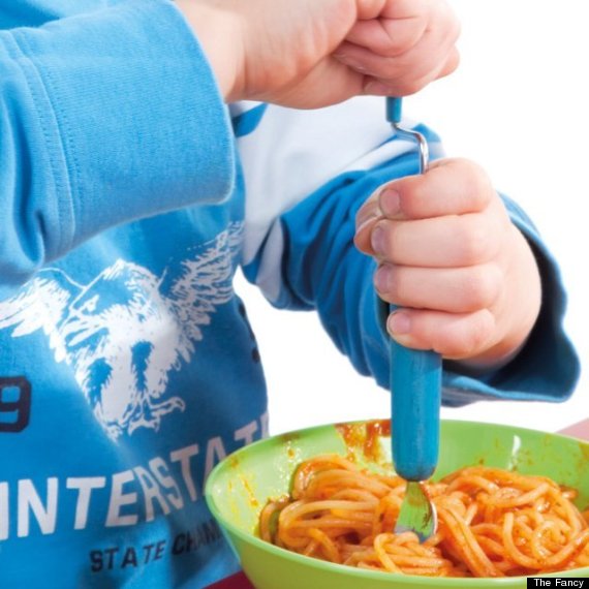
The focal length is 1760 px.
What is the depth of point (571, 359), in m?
0.887
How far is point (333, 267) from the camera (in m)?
0.984
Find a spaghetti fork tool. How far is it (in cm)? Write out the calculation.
Location: (414, 399)
Edge pixels: (399, 98), (421, 541)
Span in pixels = √((421 − 399)² + (541 − 98)²) = 444 px
Actual span ≈ 18.5 cm
Depth = focal length × actual span ÷ span in pixels = 1760 × 18.5 ÷ 444 = 73.3 cm
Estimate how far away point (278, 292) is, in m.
1.025
